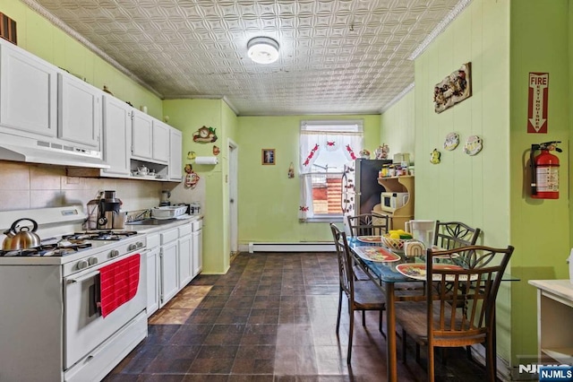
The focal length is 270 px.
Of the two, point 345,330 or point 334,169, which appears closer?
point 345,330

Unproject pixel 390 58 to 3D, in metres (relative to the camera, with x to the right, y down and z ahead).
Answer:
(1.15, -1.46, 2.98)

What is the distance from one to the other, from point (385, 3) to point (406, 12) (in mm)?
246

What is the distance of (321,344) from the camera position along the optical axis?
2232mm

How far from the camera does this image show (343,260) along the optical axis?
234 cm

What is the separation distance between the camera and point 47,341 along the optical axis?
1.56 meters

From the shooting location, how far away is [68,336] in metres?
1.60

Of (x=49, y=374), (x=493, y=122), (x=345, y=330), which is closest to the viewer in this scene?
(x=49, y=374)

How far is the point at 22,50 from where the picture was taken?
1701 mm

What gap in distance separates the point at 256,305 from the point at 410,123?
3.19 meters

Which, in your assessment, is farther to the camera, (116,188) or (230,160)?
(230,160)

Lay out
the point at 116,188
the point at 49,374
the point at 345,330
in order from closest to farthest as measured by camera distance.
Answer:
1. the point at 49,374
2. the point at 345,330
3. the point at 116,188

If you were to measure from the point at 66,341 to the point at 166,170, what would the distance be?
2.37 metres

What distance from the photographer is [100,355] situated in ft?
5.98

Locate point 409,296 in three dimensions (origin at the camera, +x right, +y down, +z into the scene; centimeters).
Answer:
(74, 63, 162)

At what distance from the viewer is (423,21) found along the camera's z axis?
7.55ft

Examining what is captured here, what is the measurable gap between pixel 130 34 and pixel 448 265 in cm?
323

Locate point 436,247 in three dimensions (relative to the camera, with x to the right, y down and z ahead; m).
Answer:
(1.24, 0.47, 2.23)

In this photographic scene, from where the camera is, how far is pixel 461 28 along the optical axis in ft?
7.17

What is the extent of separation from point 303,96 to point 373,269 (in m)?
3.19

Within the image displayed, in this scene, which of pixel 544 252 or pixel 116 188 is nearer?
pixel 544 252

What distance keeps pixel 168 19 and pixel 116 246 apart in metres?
1.88

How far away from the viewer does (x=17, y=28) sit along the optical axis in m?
1.93
